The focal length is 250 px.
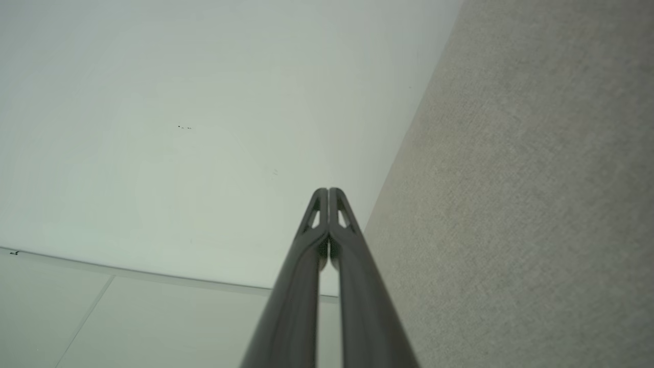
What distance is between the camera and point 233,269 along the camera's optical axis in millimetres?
1007

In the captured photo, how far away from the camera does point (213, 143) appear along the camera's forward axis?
27.83 inches

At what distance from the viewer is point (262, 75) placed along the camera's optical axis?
23.36 inches

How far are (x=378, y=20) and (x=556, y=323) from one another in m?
0.558

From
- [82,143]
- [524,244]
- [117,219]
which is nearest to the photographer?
[524,244]

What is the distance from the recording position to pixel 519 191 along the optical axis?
17.4cm

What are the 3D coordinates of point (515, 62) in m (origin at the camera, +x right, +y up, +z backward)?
(0.151, 0.094, -0.197)

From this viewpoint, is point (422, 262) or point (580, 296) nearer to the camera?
point (580, 296)

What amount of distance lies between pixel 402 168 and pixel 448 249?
0.179 m

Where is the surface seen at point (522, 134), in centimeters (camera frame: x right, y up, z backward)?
(14.2, 3.3, -17.9)

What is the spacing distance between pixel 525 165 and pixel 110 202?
1.109 meters

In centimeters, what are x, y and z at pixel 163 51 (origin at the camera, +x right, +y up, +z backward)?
(-38.6, 30.4, -58.2)

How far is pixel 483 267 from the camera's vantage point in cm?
19.4

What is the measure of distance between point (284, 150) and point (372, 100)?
0.269 meters

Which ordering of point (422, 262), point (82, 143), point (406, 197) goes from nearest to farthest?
point (422, 262)
point (406, 197)
point (82, 143)

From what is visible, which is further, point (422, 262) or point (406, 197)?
point (406, 197)

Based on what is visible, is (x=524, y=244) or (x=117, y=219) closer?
(x=524, y=244)

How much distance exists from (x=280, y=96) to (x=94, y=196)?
730 mm

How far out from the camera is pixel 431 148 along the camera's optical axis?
0.310 metres

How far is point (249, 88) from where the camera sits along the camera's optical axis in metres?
0.613

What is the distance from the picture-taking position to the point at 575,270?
13.3 cm

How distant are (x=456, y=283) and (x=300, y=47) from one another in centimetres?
53.7

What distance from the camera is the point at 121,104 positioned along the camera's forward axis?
660mm
